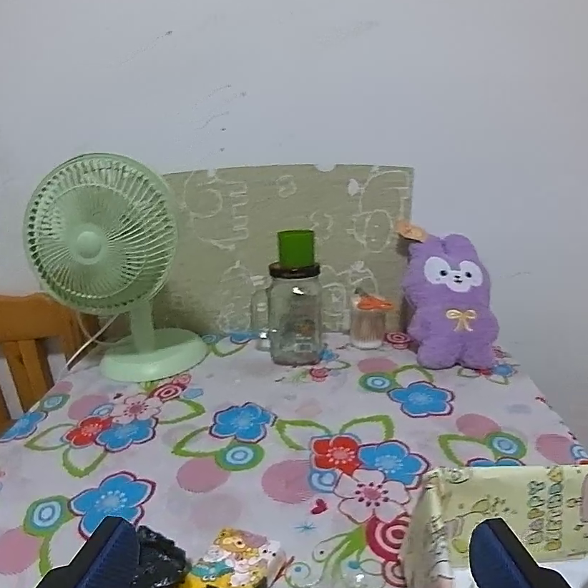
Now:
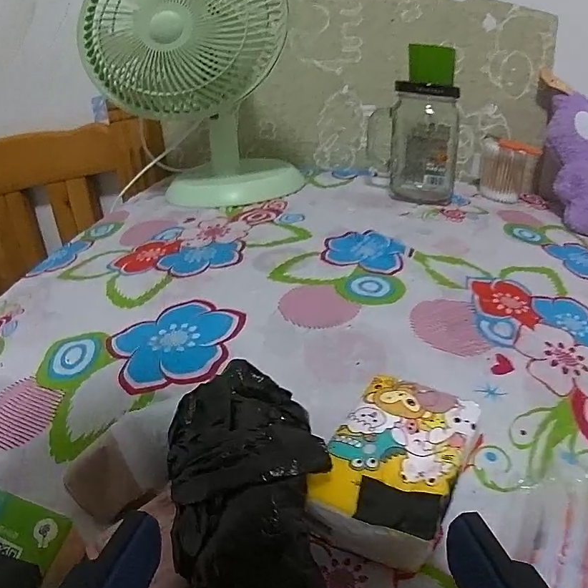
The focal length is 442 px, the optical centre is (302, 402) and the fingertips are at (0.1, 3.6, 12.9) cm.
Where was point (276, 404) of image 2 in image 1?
[162, 550]
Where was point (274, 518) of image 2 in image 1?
out of view
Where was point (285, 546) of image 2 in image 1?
out of view
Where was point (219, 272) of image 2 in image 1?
[139, 448]
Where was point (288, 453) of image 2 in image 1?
[165, 575]
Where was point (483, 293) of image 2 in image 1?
[321, 450]
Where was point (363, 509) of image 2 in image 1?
out of view
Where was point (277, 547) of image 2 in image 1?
out of view
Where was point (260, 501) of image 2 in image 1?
out of view
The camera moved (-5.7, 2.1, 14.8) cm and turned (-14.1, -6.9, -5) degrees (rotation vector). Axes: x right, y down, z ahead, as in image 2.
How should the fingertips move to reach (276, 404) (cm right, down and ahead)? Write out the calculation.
In image 1: (162, 550)
Lens distortion: too large to triangulate
Depth by eye: about 16.4 cm
Right of the camera = (x - centre x) * depth / focal length = (276 - 302) * 16.4 / 442 = -1.0 cm
Down from the camera = (y - centre y) * depth / focal length = (404 - 402) * 16.4 / 442 = 0.1 cm
Offset = (right, down, depth) - fingertips = (-1.0, 0.1, 16.4) - (0.1, 3.6, 12.9) = (-1.1, -3.5, 3.5) cm
Would closing now pinch that exact spot? no
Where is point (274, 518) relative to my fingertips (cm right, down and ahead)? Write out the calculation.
In image 1: out of view, so can't triangulate
Depth by eye: about 12.5 cm
Right of the camera = (x - centre x) * depth / focal length = (274 - 302) * 12.5 / 442 = -0.8 cm
Down from the camera = (y - centre y) * depth / focal length = (518 - 402) * 12.5 / 442 = 3.3 cm
Offset = (right, down, depth) - fingertips = (-0.8, 3.3, 12.5) - (0.1, 3.6, 12.9) = (-0.9, -0.3, -0.4) cm
Would closing now pinch that exact spot? yes
